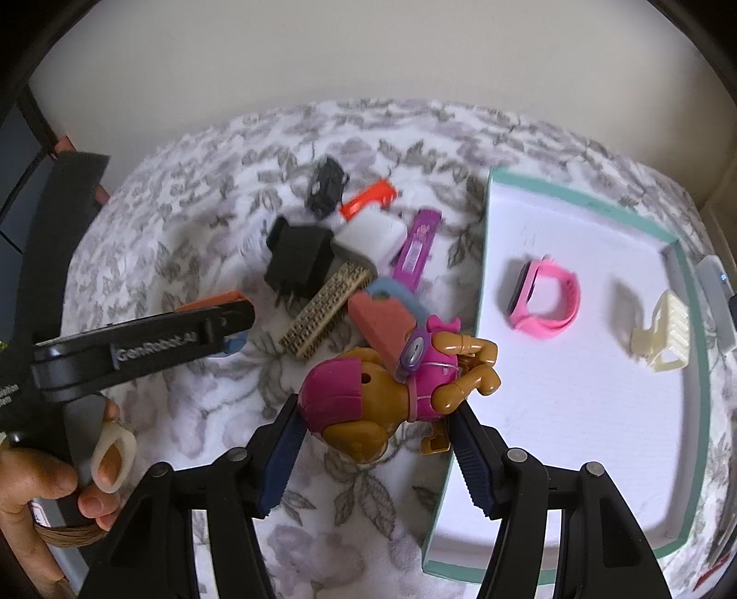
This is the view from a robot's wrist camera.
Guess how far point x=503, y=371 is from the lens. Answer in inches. roughly 6.5 in
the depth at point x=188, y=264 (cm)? roughly 25.3 cm
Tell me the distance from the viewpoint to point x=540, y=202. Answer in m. roughly 0.208 m
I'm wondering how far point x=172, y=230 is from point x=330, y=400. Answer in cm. roughly 34.5 cm
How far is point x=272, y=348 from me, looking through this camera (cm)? roughly 19.9 cm
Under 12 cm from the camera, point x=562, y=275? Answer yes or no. no
